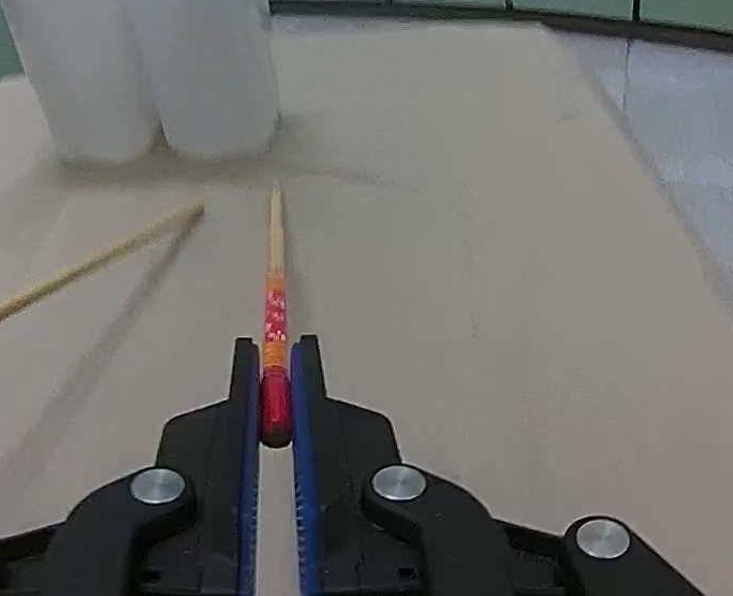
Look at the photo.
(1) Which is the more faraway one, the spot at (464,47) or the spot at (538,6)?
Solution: spot at (538,6)
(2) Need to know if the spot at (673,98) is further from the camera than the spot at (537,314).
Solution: yes
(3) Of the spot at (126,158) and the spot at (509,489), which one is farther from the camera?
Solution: spot at (126,158)
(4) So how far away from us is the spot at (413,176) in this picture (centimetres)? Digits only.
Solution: 33.3
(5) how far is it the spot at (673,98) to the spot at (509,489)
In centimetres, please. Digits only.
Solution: 146.1
